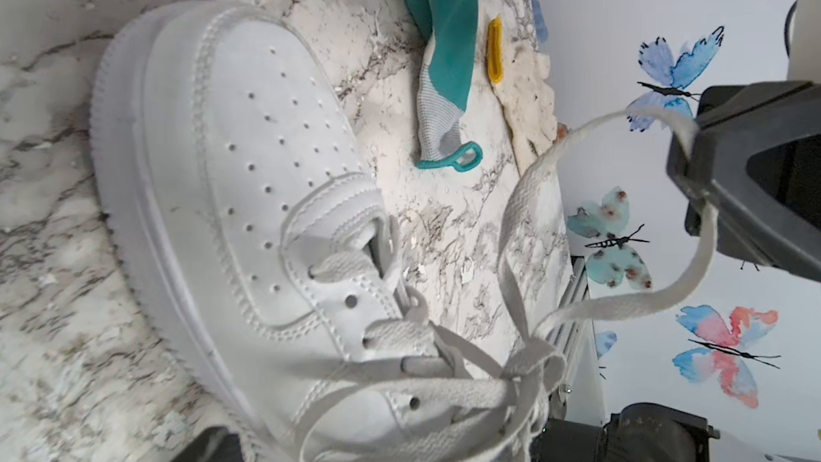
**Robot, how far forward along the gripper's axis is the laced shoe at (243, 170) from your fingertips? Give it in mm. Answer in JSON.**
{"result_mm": 59}

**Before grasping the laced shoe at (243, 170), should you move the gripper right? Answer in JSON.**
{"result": false}

